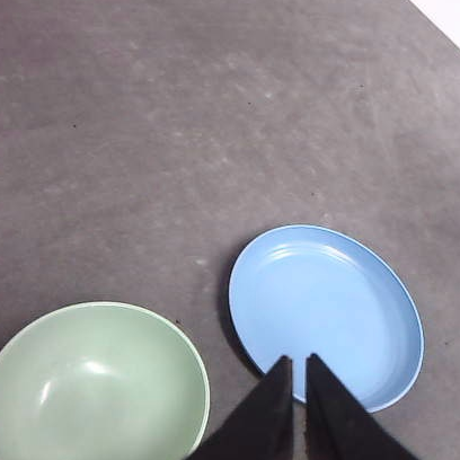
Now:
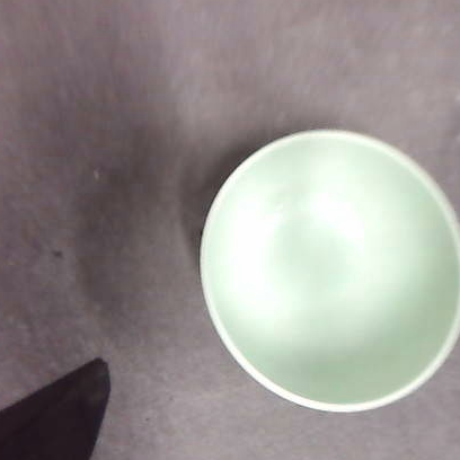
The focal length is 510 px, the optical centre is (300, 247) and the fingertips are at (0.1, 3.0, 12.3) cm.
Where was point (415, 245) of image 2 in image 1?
[173, 372]
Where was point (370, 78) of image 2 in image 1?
[124, 265]
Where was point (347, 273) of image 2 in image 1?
[123, 411]
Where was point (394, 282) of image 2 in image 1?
[163, 406]
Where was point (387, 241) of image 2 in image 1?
[152, 377]
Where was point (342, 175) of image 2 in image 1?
[102, 335]
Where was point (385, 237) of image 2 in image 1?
[150, 374]
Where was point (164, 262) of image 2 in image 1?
out of view
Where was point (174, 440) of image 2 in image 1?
out of view
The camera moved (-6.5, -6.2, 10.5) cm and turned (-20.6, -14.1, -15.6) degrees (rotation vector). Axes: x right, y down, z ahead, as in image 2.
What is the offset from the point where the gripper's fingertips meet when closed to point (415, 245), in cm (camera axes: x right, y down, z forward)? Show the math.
Match in image 1: (173, 372)
Lens distortion: small
Without the rotation = (173, 372) rotated by (20.6, 14.1, 15.6) degrees = (299, 166)
Disparity in x = 299 − 415 = -116 px
Pixels from centre = 299 − 300 = -1 px
Depth = (focal length × move right − pixels from centre × move ahead) ÷ disparity = (510 × (-6.5) − (-1) × 10.5) ÷ (-116) = (-3315 − (-10.5)) ÷ (-116) = -3304.5 ÷ (-116) = 28.5 cm
Right of the camera = (x − centre x) × depth ÷ focal length = (415 − 300) × 28.5 ÷ 510 = 6.4 cm
Down from the camera = (y − centre y) × depth ÷ focal length = (245 − 247) × 28.5 ÷ 510 = -0.1 cm
Offset = (right, down, depth) − fingertips = (6.4, -0.1, 28.5) − (0.1, 3.0, 12.3) = (6.3, -3.1, 16.2) cm
Between the fingers? no
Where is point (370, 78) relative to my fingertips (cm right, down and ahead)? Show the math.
Match in image 1: (124, 265)
Lens distortion: small
Without the rotation = (124, 265) rotated by (20.6, 14.1, 15.6) degrees = (276, 48)
Disparity in x = 276 − 370 = -94 px
Pixels from centre = 276 − 300 = -24 px
Depth = (focal length × move right − pixels from centre × move ahead) ÷ disparity = (510 × (-6.5) − (-24) × 10.5) ÷ (-94) = (-3315 − (-252)) ÷ (-94) = -3063 ÷ (-94) = 32.6 cm
Right of the camera = (x − centre x) × depth ÷ focal length = (370 − 300) × 32.6 ÷ 510 = 4.5 cm
Down from the camera = (y − centre y) × depth ÷ focal length = (78 − 247) × 32.6 ÷ 510 = -10.8 cm
Offset = (right, down, depth) − fingertips = (4.5, -10.8, 32.6) − (0.1, 3.0, 12.3) = (4.4, -13.8, 20.3) cm
Between the fingers? no
